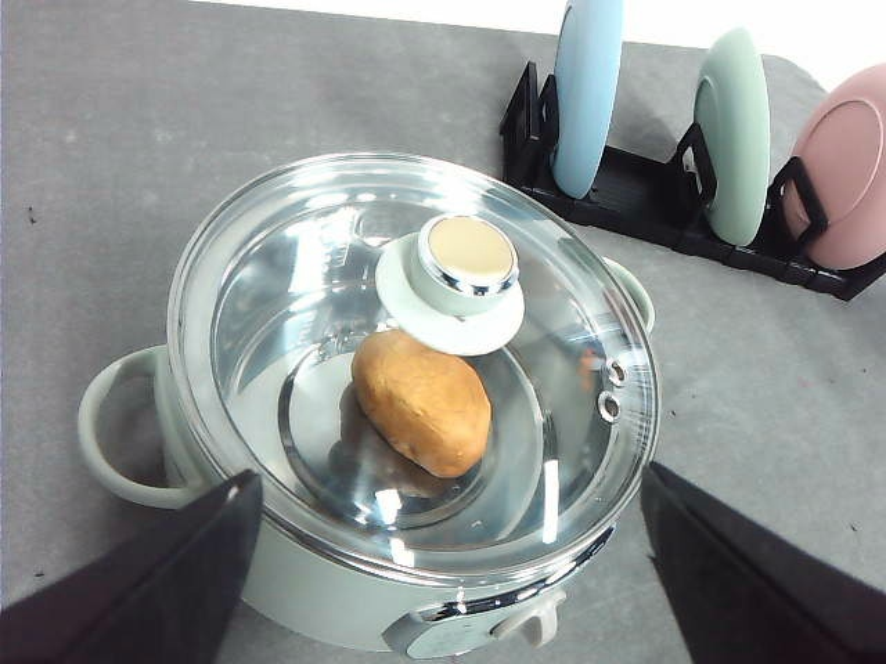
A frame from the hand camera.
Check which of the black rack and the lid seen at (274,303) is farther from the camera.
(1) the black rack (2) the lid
(1)

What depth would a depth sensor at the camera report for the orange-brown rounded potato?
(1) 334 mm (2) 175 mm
(1)

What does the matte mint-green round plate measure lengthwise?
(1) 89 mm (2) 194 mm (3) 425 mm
(2)

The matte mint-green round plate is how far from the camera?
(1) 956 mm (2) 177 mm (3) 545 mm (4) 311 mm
(3)

